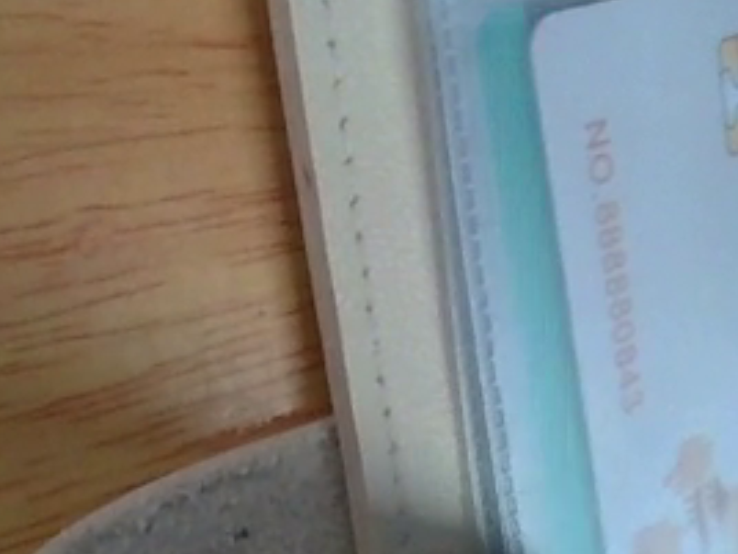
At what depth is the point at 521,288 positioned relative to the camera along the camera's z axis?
0.295 feet

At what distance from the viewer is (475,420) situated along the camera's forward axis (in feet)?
0.296

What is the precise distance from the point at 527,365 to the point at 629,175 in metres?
0.019

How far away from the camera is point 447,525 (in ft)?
0.299

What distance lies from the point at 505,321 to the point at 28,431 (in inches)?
1.47

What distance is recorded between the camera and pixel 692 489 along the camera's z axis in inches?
4.09

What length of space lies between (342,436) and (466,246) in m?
0.018

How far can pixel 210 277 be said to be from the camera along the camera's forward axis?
0.273 ft

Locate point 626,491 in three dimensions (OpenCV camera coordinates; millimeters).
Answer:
(24, 20, 99)

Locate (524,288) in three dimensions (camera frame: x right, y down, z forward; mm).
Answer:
(13, 1, 90)

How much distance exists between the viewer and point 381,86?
82mm

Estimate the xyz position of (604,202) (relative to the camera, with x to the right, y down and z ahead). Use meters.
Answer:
(0.021, -0.006, 0.093)

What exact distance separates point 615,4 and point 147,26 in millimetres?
39

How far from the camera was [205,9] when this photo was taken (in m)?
0.080

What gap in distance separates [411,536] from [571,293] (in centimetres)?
2.5

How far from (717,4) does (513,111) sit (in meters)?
0.025

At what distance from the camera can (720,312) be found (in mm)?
102

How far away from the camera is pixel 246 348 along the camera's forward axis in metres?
0.086
